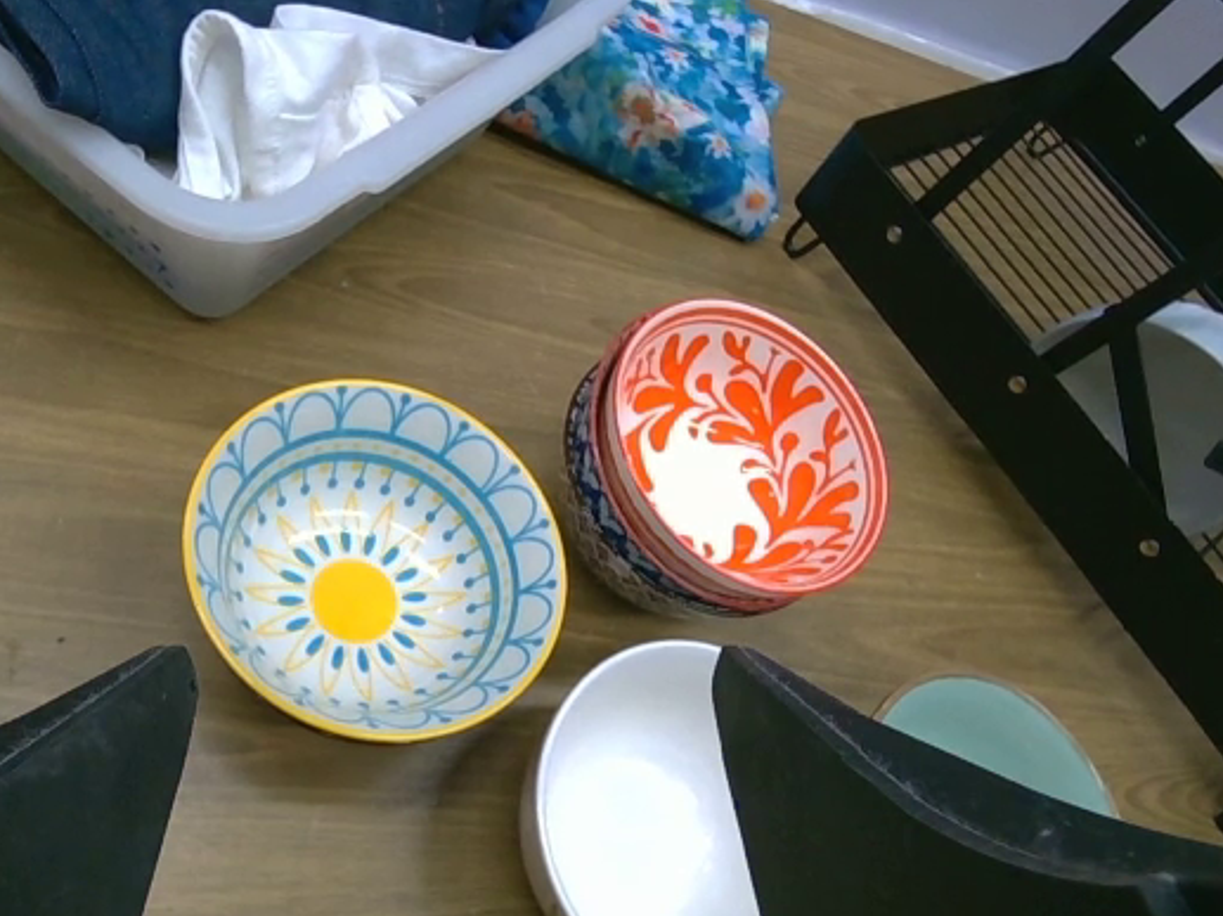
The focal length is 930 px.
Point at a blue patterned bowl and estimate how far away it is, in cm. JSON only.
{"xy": [377, 555], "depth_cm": 33.5}
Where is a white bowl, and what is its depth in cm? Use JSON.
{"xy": [635, 858], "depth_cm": 33.2}
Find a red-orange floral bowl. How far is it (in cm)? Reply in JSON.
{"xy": [746, 455], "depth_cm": 37.5}
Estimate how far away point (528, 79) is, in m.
0.34
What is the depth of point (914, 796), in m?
0.09
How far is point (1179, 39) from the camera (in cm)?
66.5
